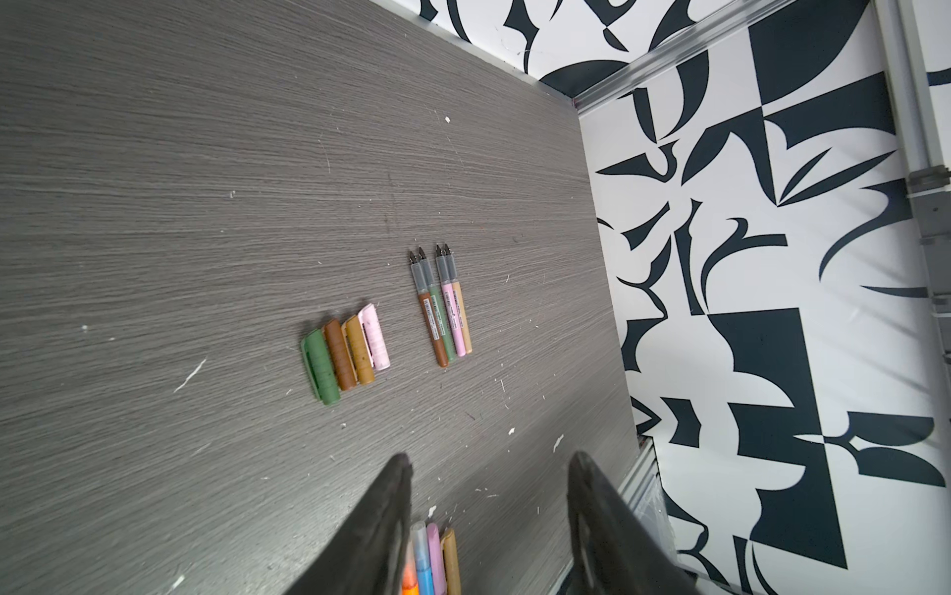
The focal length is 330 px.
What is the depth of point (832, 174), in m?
0.52
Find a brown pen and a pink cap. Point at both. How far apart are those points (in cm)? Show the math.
Brown pen: at (424, 296), depth ≈ 35.7 cm
Pink cap: at (368, 319), depth ≈ 30.8 cm
Offset across the image ≈ 4.6 cm
Depth offset = 35.7 - 30.8 = 4.9 cm
Total distance = √(offset across the image² + depth offset²) = √(4.6² + 4.9²) = 6.7 cm
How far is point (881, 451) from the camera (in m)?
0.52
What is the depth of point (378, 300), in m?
0.33
